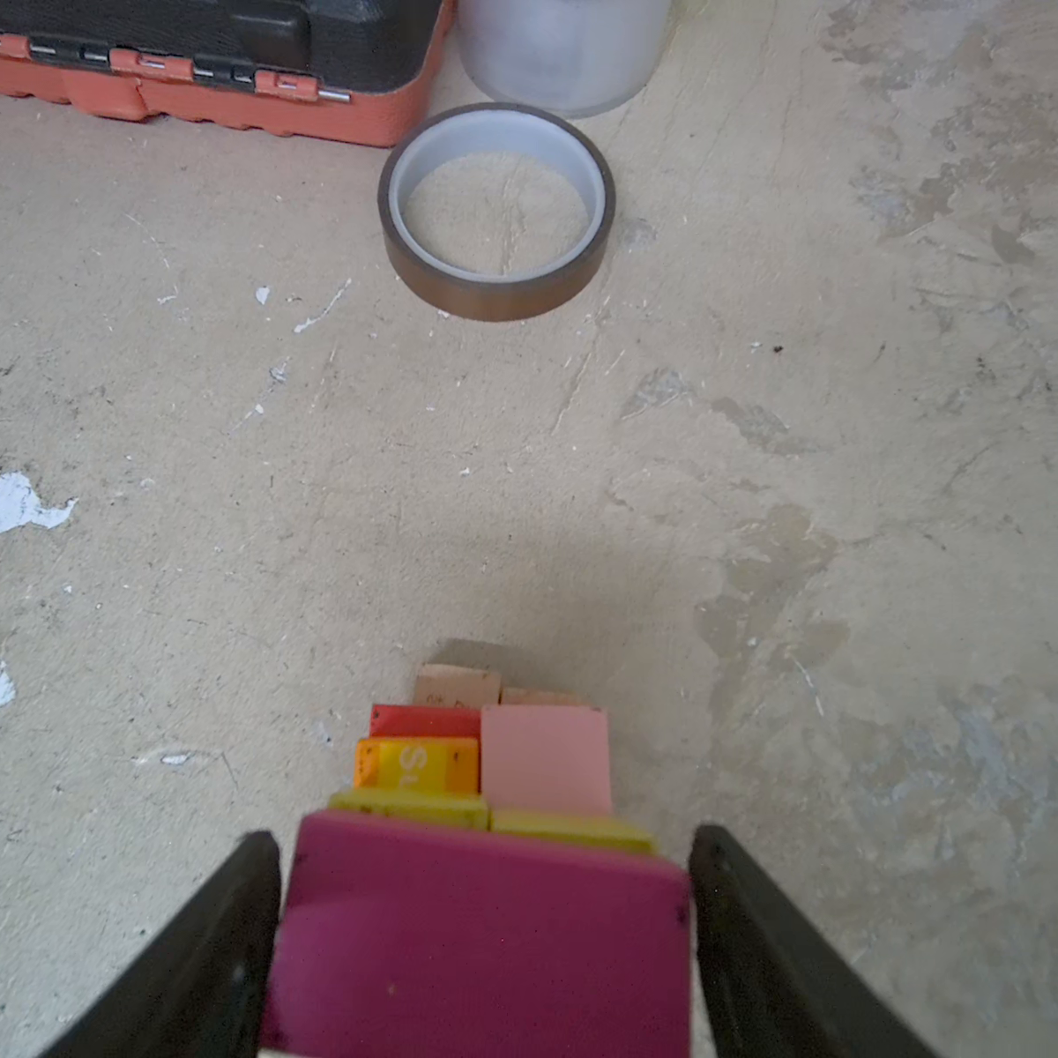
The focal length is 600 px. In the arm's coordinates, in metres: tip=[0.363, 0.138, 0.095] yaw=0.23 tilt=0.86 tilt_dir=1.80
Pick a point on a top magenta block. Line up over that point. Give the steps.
Top magenta block: pixel (480, 935)
Spot straight below the gripper: (475, 866)
Gap right in the image ≈ 0.001 m
Gap up in the image ≈ -0.008 m
Image right, in the arm's axes = (cos(yaw), sin(yaw)) = (cos(0.23), sin(0.23)) = (0.974, 0.228)
Image up, in the arm's axes = (-sin(yaw), cos(yaw)) = (-0.228, 0.974)
Move = gap right · image right + gap up · image up = 0.001 · (0.974, 0.228) + (-0.008) · (-0.228, 0.974) = (0.003, -0.008) m
Goal = tip + move = (0.363, 0.138) + (0.003, -0.008) = (0.366, 0.130) m
Distance to move = √(0.003² + (-0.008)²) = 0.009 m
Lined up to begin with (within 0.02 m)? 0.009 < 0.02, so yes
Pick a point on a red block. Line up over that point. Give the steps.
Red block: pixel (425, 721)
Spot straight below the gripper: (475, 866)
Gap right in the image ≈ -0.013 m
Gap up in the image ≈ 0.025 m
Image right, in the arm's axes = (cos(yaw), sin(yaw)) = (cos(0.23), sin(0.23)) = (0.974, 0.228)
Image up, in the arm's axes = (-sin(yaw), cos(yaw)) = (-0.228, 0.974)
Move = gap right · image right + gap up · image up = -0.013 · (0.974, 0.228) + 0.025 · (-0.228, 0.974) = (-0.018, 0.021) m
Goal = tip + move = (0.363, 0.138) + (-0.018, 0.021) = (0.345, 0.159) m
Distance to move = √((-0.018)² + 0.021²) = 0.028 m
Lined up to begin with (within 0.02 m)? 0.028 ≥ 0.02, so no
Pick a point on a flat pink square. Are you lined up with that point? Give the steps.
Flat pink square: pixel (544, 765)
Spot straight below the gripper: (475, 866)
Gap right in the image ≈ 0.016 m
Gap up in the image ≈ 0.015 m
Image right, in the arm's axes = (cos(yaw), sin(yaw)) = (cos(0.23), sin(0.23)) = (0.974, 0.228)
Image up, in the arm's axes = (-sin(yaw), cos(yaw)) = (-0.228, 0.974)
Move = gap right · image right + gap up · image up = 0.016 · (0.974, 0.228) + 0.015 · (-0.228, 0.974) = (0.012, 0.018) m
Goal = tip + move = (0.363, 0.138) + (0.012, 0.018) = (0.375, 0.156) m
Distance to move = √(0.012² + 0.018²) = 0.022 m
Lined up (within 0.02 m)? 0.022 ≥ 0.02, so no
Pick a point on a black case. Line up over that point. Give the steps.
Black case: pixel (115, 55)
Spot straight below the gripper: (475, 866)
Gap right in the image ≈ -0.137 m
Gap up in the image ≈ 0.256 m
Image right, in the arm's axes = (cos(yaw), sin(yaw)) = (cos(0.23), sin(0.23)) = (0.974, 0.228)
Image up, in the arm's axes = (-sin(yaw), cos(yaw)) = (-0.228, 0.974)
Move = gap right · image right + gap up · image up = -0.137 · (0.974, 0.228) + 0.256 · (-0.228, 0.974) = (-0.192, 0.218) m
Goal = tip + move = (0.363, 0.138) + (-0.192, 0.218) = (0.171, 0.356) m
Distance to move = √((-0.192)² + 0.218²) = 0.290 m
Lined up to begin with (within 0.02 m)? 0.290 ≥ 0.02, so no
